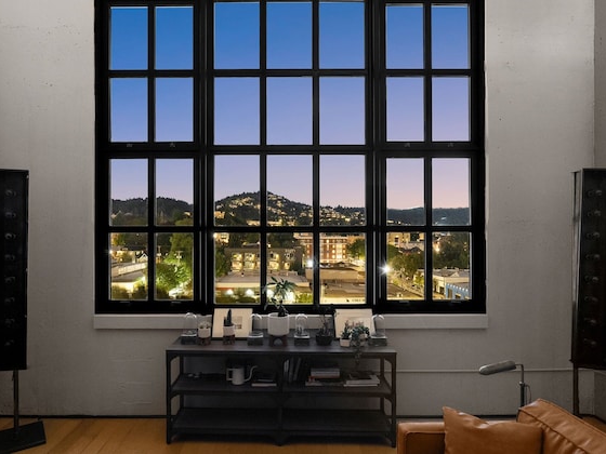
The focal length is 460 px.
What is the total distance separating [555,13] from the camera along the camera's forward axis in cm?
427

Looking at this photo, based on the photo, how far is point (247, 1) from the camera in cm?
435

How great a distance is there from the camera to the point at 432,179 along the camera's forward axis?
440cm

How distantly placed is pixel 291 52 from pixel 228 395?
124 inches

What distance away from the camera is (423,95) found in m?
4.40

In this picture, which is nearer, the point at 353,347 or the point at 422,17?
the point at 353,347

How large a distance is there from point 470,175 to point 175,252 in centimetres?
292

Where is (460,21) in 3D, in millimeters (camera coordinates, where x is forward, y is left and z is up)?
(4409, -1506, 1974)

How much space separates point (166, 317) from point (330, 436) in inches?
69.6

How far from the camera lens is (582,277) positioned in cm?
336

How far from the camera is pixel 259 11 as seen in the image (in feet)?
14.2

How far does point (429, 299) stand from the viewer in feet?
14.3

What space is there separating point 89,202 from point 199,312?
1441 millimetres

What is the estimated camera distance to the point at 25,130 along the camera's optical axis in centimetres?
411

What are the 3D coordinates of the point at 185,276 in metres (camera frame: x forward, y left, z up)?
(4.33, 1.13, -0.47)

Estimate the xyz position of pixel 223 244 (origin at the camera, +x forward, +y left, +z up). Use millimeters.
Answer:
(4343, 763, -171)

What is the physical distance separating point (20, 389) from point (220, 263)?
214 cm

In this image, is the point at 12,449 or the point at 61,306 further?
the point at 61,306

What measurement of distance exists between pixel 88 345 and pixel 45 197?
142 centimetres

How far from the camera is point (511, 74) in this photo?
426cm

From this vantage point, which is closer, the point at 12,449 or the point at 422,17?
the point at 12,449
